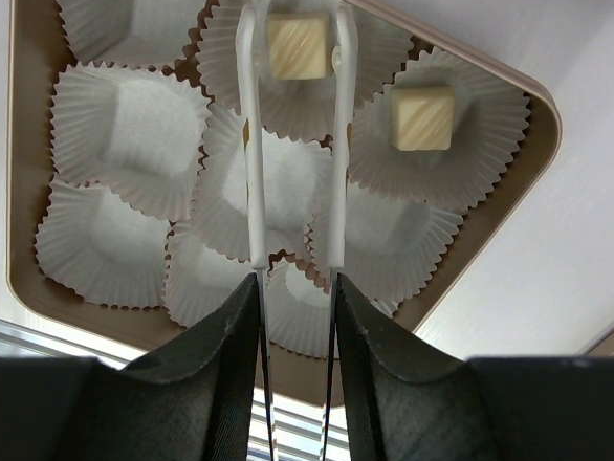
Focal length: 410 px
**How much distance separates the camera from the surface at (226, 174)? Round it.**
21 cm.

**I'm trying to tell which is farther from the camera, the surface at (89, 347) or the surface at (116, 302).**
The surface at (89, 347).

**How far back from the lens is the surface at (492, 284)? Round it.**
24 cm.

**The surface at (143, 177) is how far from the camera? Round it.**
21 cm.

**depth of the surface at (1, 109)
Round it.**
20 cm.

**I'd like the distance from the camera to the surface at (266, 194). Round it.**
22 cm.

